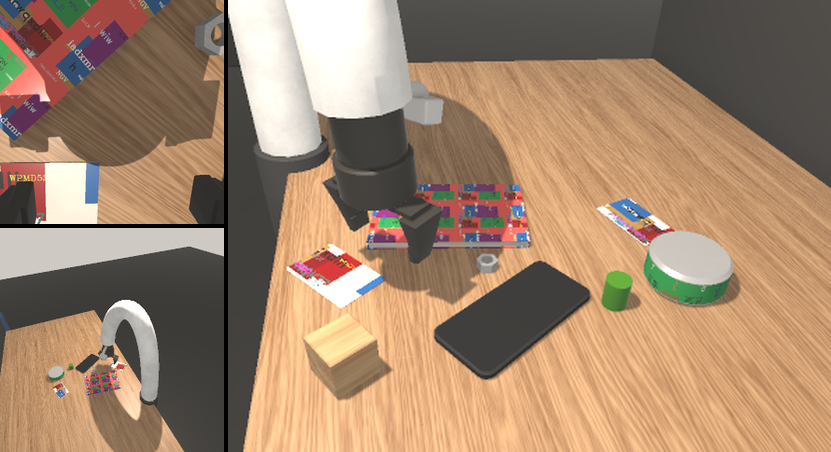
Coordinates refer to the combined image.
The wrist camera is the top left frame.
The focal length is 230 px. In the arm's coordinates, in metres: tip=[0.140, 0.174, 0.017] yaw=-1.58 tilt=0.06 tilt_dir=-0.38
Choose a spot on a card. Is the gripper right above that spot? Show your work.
Card: at (53, 188)
Spot straight below the gripper: (101, 152)
Gap right in the picture ≈ -0.031 m
Gap up in the picture ≈ -0.023 m
Picture right, in the arm's axes = (cos(yaw), sin(yaw)) = (cos(-1.58), sin(-1.58)) = (-0.009, -1.000)
Picture up, in the arm's axes = (-sin(yaw), cos(yaw)) = (1.000, -0.009)
Move = gap right × picture right + gap up × picture up = -0.031 × (-0.009, -1.000) + (-0.023) × (1.000, -0.009) = (-0.023, 0.031) m
Goal = tip + move = (0.140, 0.174) + (-0.023, 0.031) = (0.117, 0.205) m
Length of the move = √((-0.023)² + 0.031²) = 0.039 m
Lined up (within 0.02 m)? 0.039 ≥ 0.02, so no
